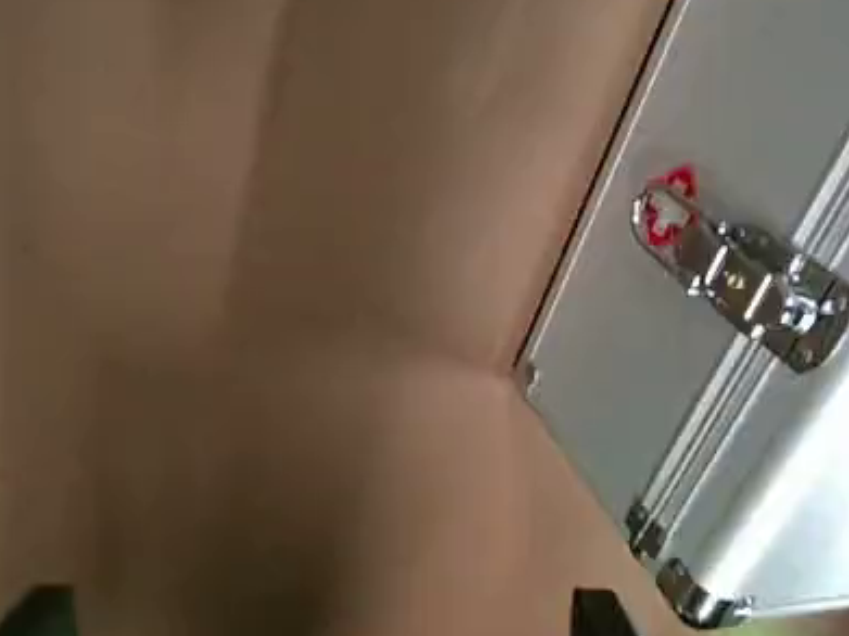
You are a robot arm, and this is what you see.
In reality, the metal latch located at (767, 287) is 2.9 centimetres wide.
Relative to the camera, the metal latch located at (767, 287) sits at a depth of 27.1 centimetres.
